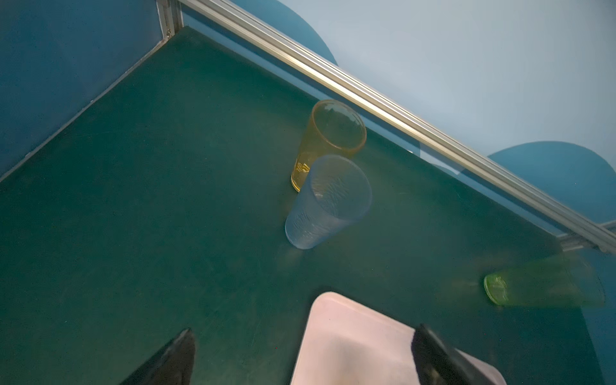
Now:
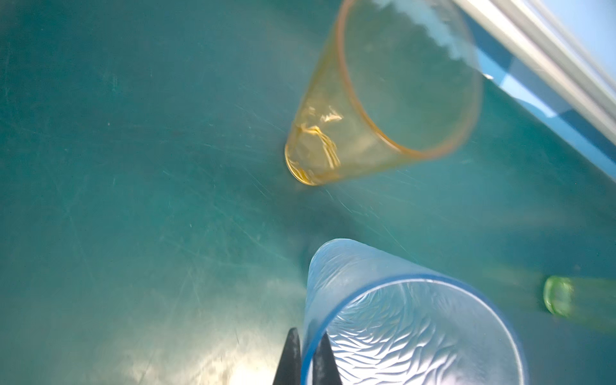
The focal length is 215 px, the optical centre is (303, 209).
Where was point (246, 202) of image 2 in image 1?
[270, 199]
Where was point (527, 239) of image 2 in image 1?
[461, 249]
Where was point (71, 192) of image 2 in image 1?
[187, 184]
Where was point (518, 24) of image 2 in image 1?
[409, 124]
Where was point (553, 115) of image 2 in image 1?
[458, 172]
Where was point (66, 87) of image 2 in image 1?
[193, 141]
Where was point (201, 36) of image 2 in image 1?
[253, 126]
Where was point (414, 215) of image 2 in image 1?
[373, 221]
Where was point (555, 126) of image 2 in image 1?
[461, 179]
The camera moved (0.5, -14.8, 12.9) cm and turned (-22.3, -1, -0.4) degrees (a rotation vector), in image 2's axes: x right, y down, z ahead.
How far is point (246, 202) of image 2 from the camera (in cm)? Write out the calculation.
Same point in image 1: (270, 199)
Lens distortion: small
Without the rotation = (270, 199) rotated by (22.3, 1, 0.4) degrees = (271, 109)
Shift in y = 109 - 202 = -93 px
Pixels from centre = 109 - 209 = -100 px
Depth = (focal length * move down - pixels from centre * move ahead) / shift = (215 * (-14.8) - (-100) * 12.9) / (-93) = (-3182 - (-1290)) / (-93) = -1892 / (-93) = 20.3 cm
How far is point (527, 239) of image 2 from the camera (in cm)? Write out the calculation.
Same point in image 1: (461, 249)
Lens distortion: small
Without the rotation = (461, 249) rotated by (22.3, 1, 0.4) degrees = (467, 165)
Shift in y = 165 - 239 = -74 px
Pixels from centre = 165 - 209 = -44 px
Depth = (focal length * move down - pixels from centre * move ahead) / shift = (215 * (-14.8) - (-44) * 12.9) / (-74) = (-3182 - (-567.6)) / (-74) = -2614.4 / (-74) = 35.3 cm
